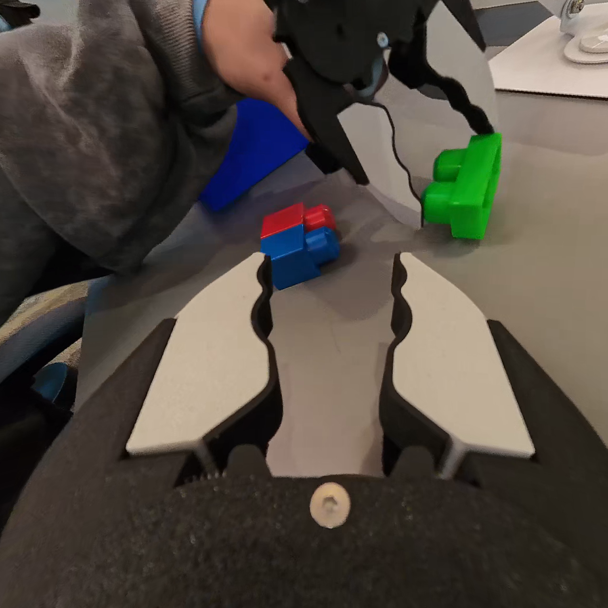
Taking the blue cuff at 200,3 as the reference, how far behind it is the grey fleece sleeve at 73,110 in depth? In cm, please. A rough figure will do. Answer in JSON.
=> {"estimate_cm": 3}
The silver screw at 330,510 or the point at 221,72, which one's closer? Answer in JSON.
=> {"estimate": "silver screw at 330,510"}
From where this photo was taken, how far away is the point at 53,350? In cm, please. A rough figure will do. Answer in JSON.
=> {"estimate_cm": 42}
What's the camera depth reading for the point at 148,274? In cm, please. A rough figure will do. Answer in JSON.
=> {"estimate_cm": 39}
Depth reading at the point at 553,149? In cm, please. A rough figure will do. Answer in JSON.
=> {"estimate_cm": 22}
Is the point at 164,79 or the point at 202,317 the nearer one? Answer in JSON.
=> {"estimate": "point at 202,317"}
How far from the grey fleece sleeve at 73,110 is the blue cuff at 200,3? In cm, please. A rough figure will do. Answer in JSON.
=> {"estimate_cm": 11}
